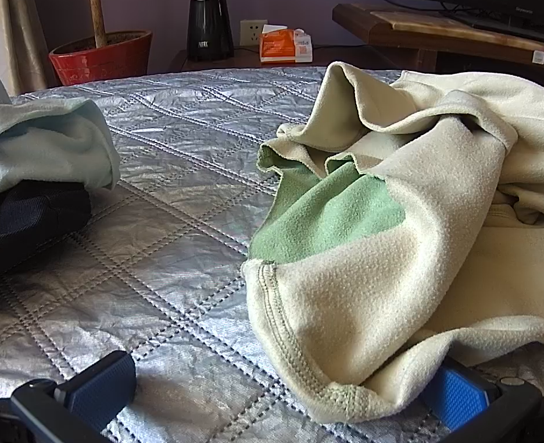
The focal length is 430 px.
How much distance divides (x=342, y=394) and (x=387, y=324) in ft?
0.104

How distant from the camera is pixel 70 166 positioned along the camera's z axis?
206mm

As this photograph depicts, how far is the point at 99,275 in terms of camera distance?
193 mm

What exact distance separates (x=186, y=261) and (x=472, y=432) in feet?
0.514

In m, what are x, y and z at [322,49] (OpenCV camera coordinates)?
(0.143, -0.497, 1.169)

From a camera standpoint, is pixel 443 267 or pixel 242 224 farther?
pixel 242 224

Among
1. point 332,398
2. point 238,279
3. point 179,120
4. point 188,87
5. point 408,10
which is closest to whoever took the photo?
point 332,398

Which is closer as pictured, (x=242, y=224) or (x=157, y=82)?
(x=242, y=224)

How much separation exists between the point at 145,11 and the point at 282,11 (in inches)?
16.75

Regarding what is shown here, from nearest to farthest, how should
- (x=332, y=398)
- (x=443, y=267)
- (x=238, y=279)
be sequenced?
(x=332, y=398)
(x=443, y=267)
(x=238, y=279)

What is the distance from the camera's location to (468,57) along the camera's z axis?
948mm

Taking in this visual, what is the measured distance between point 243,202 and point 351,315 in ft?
0.403

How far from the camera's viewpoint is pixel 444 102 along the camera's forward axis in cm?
21.6

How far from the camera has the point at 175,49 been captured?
4.145 feet

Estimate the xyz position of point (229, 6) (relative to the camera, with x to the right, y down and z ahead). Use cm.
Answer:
(-13.0, -66.7, 121.8)

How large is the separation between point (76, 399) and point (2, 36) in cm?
109.7

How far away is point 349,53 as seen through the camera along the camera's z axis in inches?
45.13

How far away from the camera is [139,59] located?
0.933m

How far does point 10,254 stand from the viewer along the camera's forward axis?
0.170m

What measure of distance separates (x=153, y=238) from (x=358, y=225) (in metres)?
0.106

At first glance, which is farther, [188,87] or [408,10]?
[408,10]

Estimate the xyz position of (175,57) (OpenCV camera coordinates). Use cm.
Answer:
(-28.0, -48.1, 117.5)

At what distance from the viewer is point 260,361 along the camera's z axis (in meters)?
0.154
